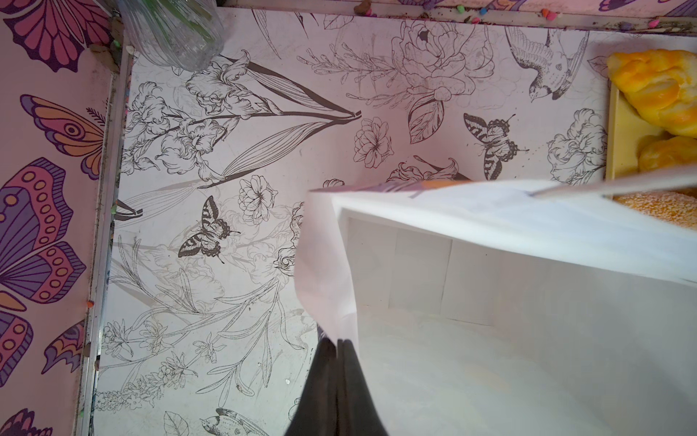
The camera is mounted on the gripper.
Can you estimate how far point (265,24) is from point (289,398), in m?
0.488
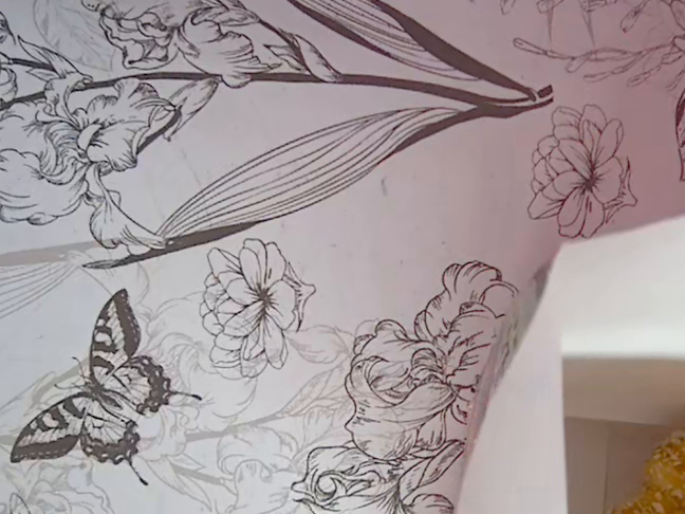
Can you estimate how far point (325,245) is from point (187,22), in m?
0.131
